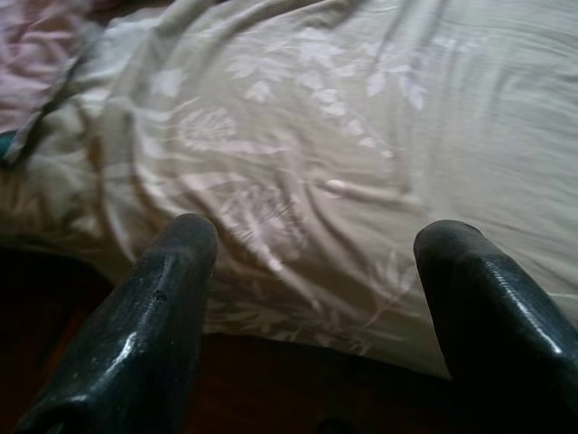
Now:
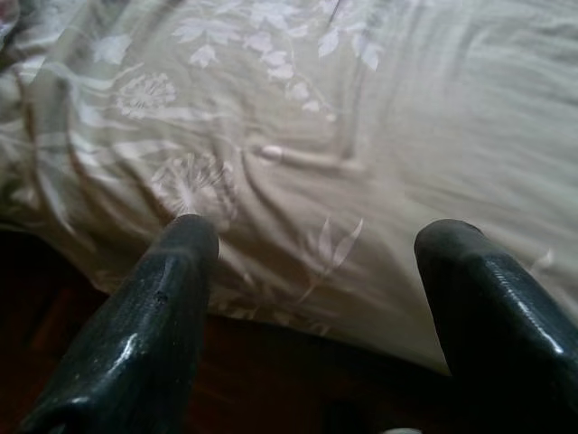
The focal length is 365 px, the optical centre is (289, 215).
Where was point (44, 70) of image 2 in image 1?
[111, 103]
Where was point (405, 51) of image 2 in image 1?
[446, 93]
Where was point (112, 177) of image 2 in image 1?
[180, 208]
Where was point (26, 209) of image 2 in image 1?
[84, 237]
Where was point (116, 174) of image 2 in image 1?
[183, 205]
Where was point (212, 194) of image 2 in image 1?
[280, 225]
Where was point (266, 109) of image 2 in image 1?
[326, 145]
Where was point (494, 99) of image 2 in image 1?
[530, 138]
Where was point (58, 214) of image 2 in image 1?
[121, 243]
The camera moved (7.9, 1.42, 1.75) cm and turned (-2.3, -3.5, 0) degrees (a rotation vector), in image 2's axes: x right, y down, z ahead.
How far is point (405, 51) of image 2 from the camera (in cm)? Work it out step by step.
Match in image 1: (446, 93)
Lens distortion: small
With the camera's turn undone = (446, 93) rotated by (2.3, 3.5, 0) degrees = (476, 73)
Parallax in x = 476 - 405 = 71 px
Pixels from centre = 476 - 289 = 187 px
Depth = (focal length * move right - pixels from centre * move ahead) / parallax = (365 * 7.9 - 187 * 1.75) / 71 = (2883.5 - 327.25) / 71 = 2556.25 / 71 = 36.0 cm
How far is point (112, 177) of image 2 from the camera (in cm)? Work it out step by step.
Match in image 1: (180, 208)
Lens distortion: small
With the camera's turn undone = (180, 208) rotated by (2.3, 3.5, 0) degrees = (204, 194)
Parallax in x = 204 - 112 = 92 px
Pixels from centre = 204 - 289 = -85 px
Depth = (focal length * move right - pixels from centre * move ahead) / parallax = (365 * 7.9 - (-85) * 1.75) / 92 = (2883.5 - (-148.75)) / 92 = 3032.25 / 92 = 33.0 cm
